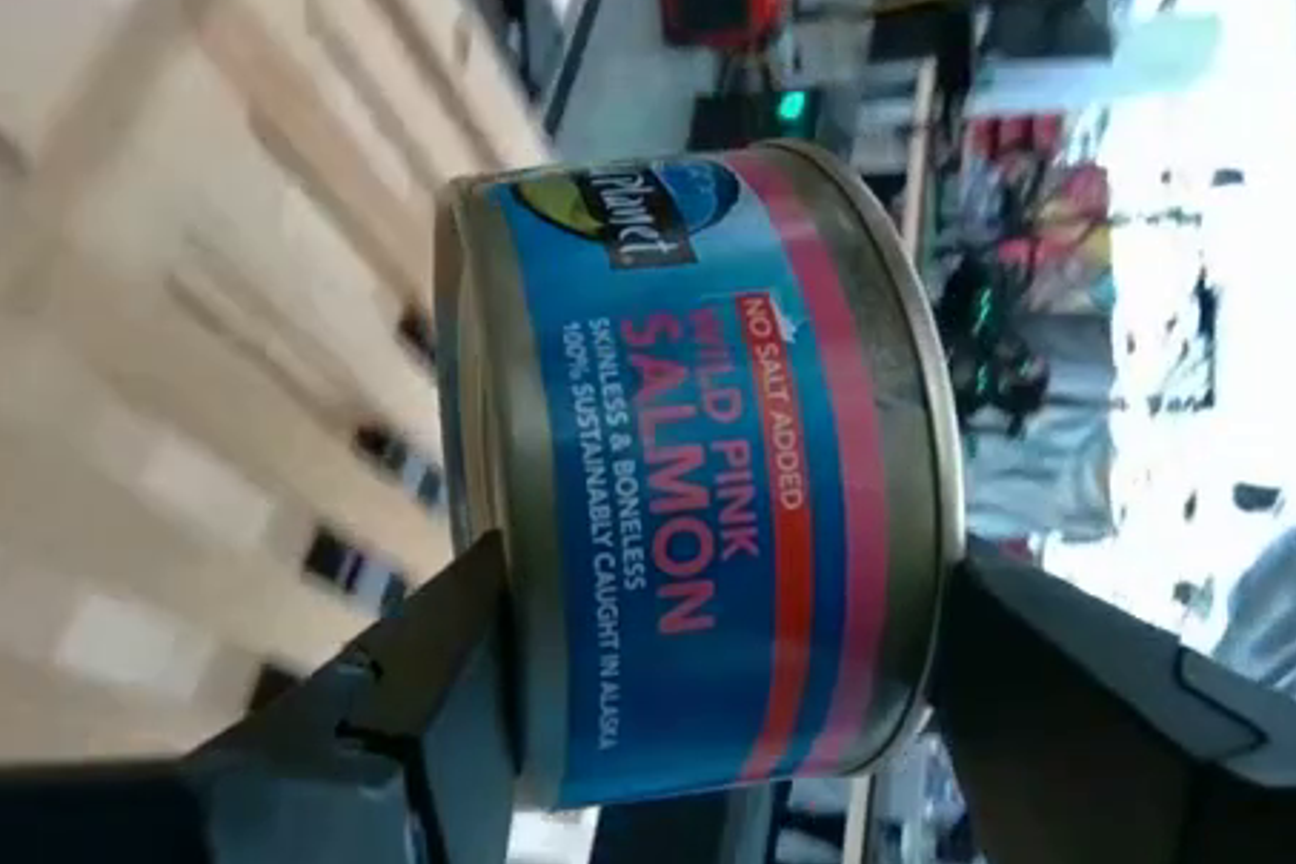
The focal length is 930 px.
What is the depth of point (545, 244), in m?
0.095
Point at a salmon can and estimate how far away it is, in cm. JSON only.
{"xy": [702, 453], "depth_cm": 8.8}
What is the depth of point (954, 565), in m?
0.092
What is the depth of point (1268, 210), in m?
3.617
